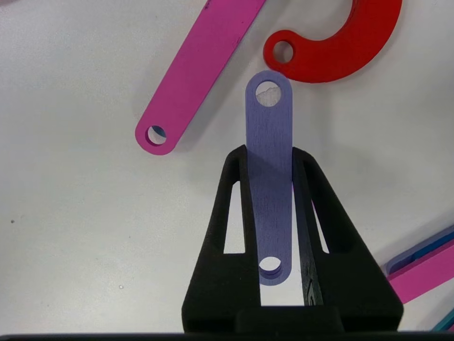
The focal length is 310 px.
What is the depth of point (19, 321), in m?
0.19
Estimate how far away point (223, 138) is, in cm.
15.4
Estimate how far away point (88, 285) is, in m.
0.18
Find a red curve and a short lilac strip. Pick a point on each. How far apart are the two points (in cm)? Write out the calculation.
Red curve: pixel (340, 47), depth ≈ 13.3 cm
Short lilac strip: pixel (268, 123), depth ≈ 11.6 cm
Offset in the image plane ≈ 4.9 cm
Depth offset = 13.3 − 11.6 = 1.7 cm
Straight-line distance = √(offset in the image plane² + depth offset²) = √(4.9² + 1.7²) = 5.2 cm
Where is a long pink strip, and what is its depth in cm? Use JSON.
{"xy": [197, 70], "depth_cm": 13.2}
